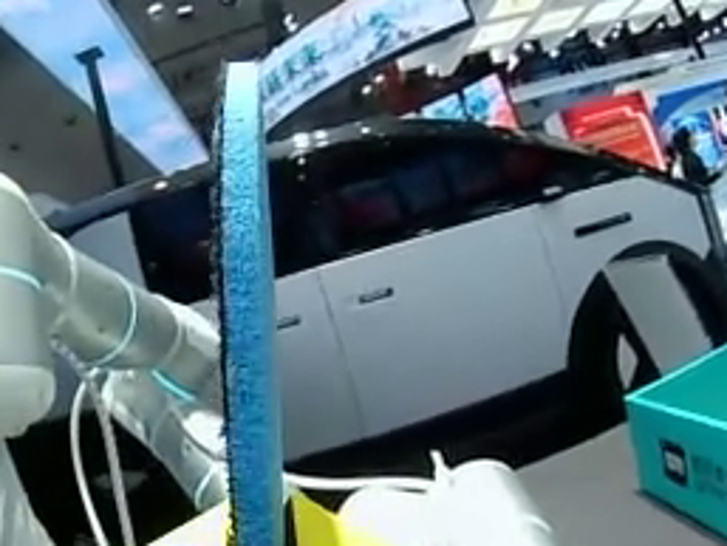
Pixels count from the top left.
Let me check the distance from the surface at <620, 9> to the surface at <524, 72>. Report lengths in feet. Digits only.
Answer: 6.1
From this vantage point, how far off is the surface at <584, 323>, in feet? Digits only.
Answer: 9.0
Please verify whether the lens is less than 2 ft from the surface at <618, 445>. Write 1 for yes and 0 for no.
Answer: 0
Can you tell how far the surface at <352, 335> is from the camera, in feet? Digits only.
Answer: 8.7
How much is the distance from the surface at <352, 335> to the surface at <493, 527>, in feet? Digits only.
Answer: 7.2
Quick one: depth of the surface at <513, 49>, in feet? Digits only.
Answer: 24.4
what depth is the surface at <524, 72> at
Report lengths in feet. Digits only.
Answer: 24.5
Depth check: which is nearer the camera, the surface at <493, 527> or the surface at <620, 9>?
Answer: surface at <493, 527>
